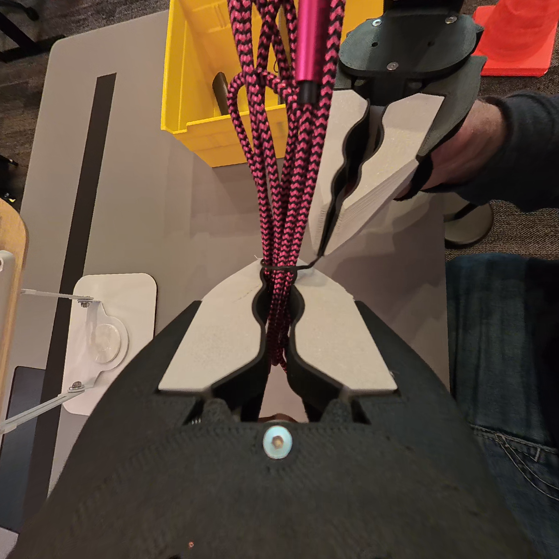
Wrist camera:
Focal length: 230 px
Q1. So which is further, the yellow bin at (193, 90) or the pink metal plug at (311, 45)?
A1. That's the yellow bin.

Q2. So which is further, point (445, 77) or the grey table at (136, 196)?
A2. That's the grey table at (136, 196).

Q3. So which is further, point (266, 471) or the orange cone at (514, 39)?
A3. That's the orange cone at (514, 39).

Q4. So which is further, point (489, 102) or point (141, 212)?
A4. That's point (141, 212).

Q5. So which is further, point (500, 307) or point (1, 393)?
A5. That's point (500, 307).

